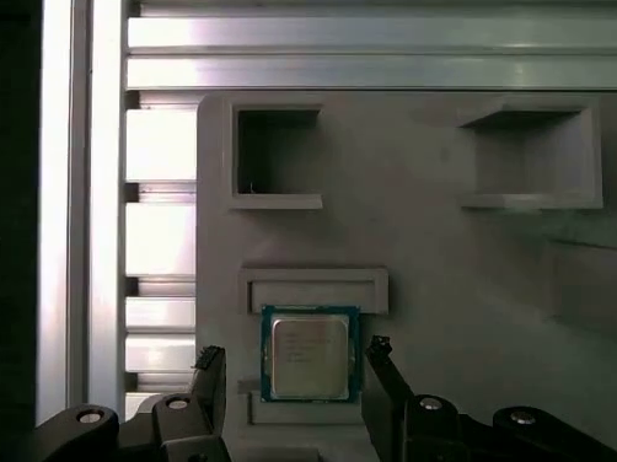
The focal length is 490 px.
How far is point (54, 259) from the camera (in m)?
0.207
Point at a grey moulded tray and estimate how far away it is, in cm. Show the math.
Pixel: (535, 145)
Opposite edges: (472, 152), (600, 152)
Apparent span = 600 - 472 = 128 px
Actual span ≈ 4.7 cm
Distance = focal length · actual span / apparent span = 490 · 4.7 / 128 = 18.0 cm
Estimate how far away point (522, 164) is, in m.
0.199
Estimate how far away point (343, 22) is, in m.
0.212
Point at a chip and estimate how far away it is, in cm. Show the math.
Pixel: (309, 342)
Opposite edges: (310, 307), (310, 401)
Apparent span = 401 - 307 = 94 px
Actual span ≈ 3.5 cm
Distance = focal length · actual span / apparent span = 490 · 3.5 / 94 = 18.2 cm
